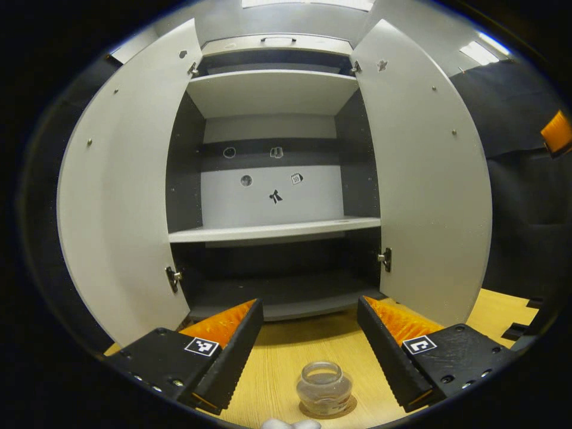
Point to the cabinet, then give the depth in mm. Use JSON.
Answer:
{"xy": [271, 95], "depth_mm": 471}

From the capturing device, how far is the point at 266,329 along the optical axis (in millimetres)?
446

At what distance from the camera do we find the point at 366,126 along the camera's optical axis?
1.301 ft

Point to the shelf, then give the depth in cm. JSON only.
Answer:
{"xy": [274, 229], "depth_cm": 33.3}

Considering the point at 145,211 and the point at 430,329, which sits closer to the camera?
the point at 430,329

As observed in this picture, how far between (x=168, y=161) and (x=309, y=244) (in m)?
0.480

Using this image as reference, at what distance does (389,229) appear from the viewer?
0.344 m

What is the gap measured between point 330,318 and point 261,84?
78.6 cm

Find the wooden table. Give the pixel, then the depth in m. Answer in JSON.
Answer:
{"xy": [292, 357], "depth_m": 0.324}

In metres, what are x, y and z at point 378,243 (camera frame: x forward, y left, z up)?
(0.386, -0.206, -0.074)

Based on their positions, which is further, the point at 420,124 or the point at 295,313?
the point at 295,313

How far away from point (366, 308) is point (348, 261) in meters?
0.463

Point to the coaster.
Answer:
(347,410)

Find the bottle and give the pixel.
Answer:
[325, 387]

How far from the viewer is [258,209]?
0.589m

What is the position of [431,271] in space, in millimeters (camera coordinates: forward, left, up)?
(227, -229, -106)

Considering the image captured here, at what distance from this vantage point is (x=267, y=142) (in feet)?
1.924

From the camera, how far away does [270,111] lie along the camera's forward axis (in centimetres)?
57.0

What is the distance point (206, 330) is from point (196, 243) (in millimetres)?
440

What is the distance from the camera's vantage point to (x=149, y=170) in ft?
0.881

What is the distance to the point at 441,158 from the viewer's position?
197mm

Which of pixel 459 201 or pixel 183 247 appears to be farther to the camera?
pixel 183 247
